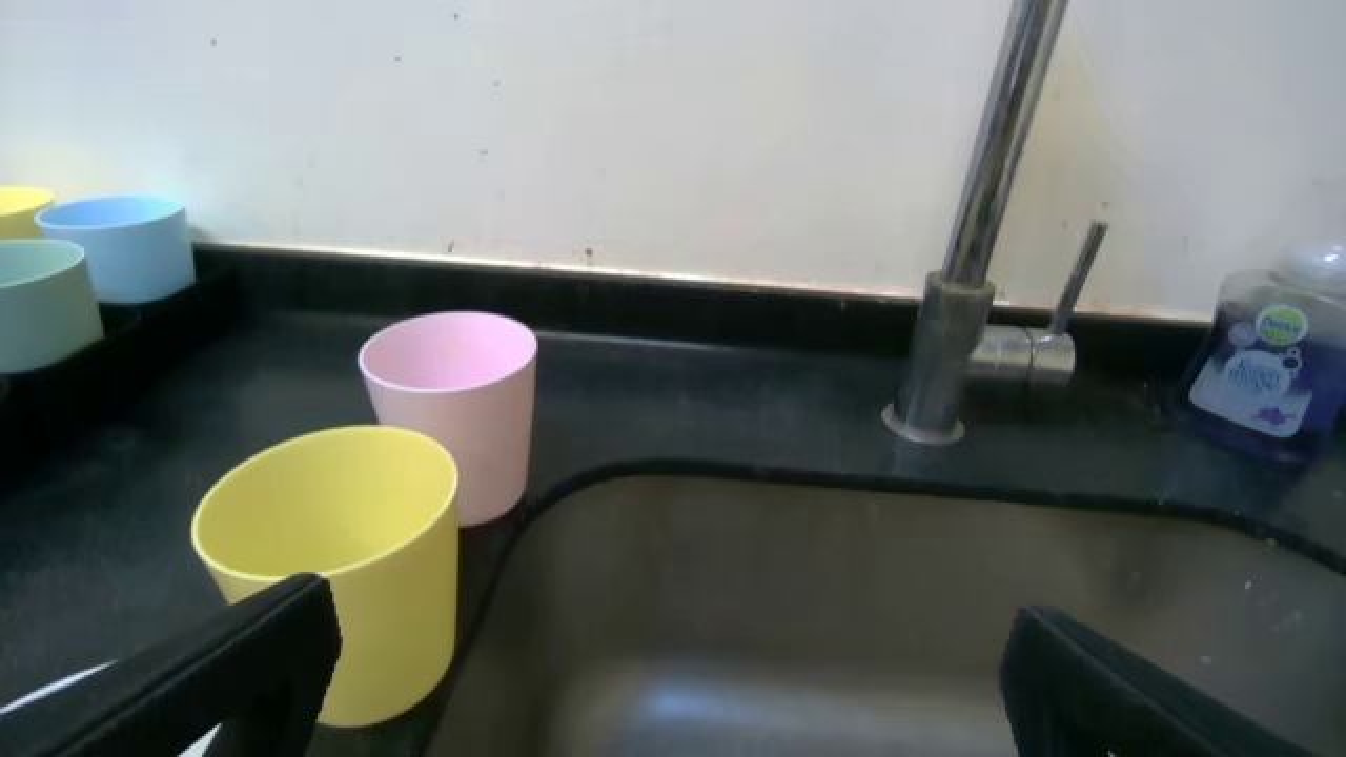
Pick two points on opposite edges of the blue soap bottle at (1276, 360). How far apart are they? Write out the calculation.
Real size ≈ 12.1 cm
Endpoints: (1241, 449), (1321, 248)
Size in the image = √((1321 − 1241)² + (449 − 248)²) = 216 px
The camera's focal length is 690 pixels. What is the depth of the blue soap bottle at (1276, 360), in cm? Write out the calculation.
Distance from the camera = focal length × real size ÷ size in the image = 690 × 12.1 ÷ 216 = 38.7 cm
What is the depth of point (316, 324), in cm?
51.1
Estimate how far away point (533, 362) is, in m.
0.31
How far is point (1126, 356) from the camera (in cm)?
48.4
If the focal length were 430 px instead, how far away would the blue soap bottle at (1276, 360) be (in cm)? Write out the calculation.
Distance from the camera = focal length × real size ÷ size in the image = 430 × 12.1 ÷ 216 = 24.1 cm
